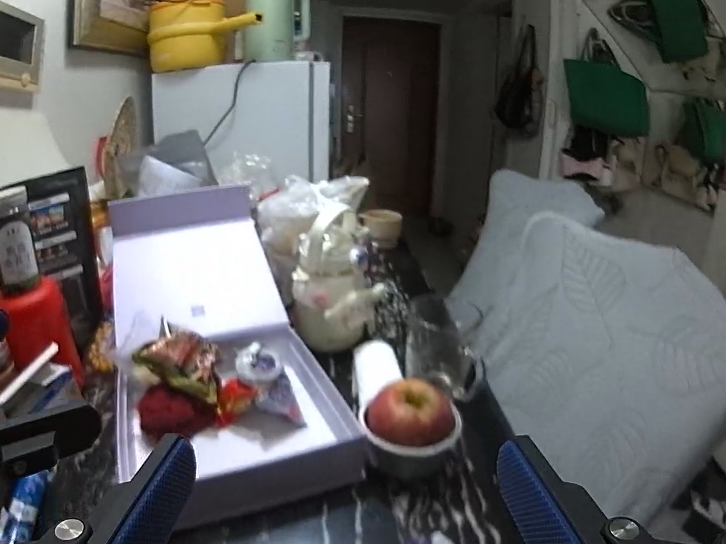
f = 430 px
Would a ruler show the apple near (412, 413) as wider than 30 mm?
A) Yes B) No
A
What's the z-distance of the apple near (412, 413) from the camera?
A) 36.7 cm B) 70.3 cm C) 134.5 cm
A
